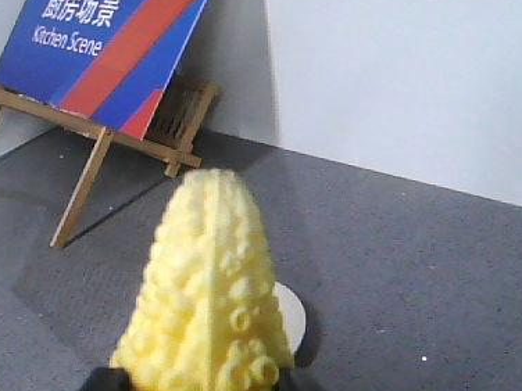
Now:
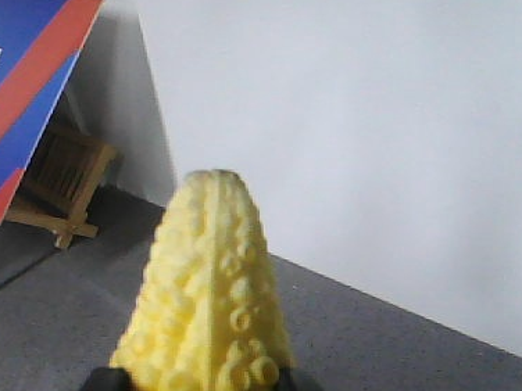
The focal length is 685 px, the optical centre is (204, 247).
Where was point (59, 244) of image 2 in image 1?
[168, 172]
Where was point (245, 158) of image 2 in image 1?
[357, 82]
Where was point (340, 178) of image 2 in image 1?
[459, 88]
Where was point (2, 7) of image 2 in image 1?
out of view
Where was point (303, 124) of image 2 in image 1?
[425, 41]
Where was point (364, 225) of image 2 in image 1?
[478, 131]
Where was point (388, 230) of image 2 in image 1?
[503, 134]
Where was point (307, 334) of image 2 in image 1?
[424, 231]
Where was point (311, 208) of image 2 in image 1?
[424, 122]
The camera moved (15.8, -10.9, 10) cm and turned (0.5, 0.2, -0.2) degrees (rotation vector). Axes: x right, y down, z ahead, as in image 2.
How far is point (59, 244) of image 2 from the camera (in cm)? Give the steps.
Same point in image 1: (168, 172)
Lens distortion: small
Without the rotation = (168, 172) rotated by (-0.5, -0.2, 0.2) degrees = (166, 178)
Parallax in x = 166 - 59 = 107 px
Pixels from centre = 166 - 204 = -38 px
Depth = (focal length · move right - pixels from centre · move ahead) / parallax = (685 · 15.8 - (-38) · 10) / 107 = (10823 - (-380)) / 107 = 11203 / 107 = 104.7 cm
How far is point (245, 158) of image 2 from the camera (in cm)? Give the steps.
Same point in image 1: (357, 82)
Lens distortion: small
Without the rotation = (357, 82) rotated by (-0.5, -0.2, 0.2) degrees = (355, 89)
Parallax in x = 355 - 245 = 110 px
Pixels from centre = 355 - 204 = 151 px
Depth = (focal length · move right - pixels from centre · move ahead) / parallax = (685 · 15.8 - 151 · 10) / 110 = (10823 - 1510) / 110 = 9313 / 110 = 84.7 cm
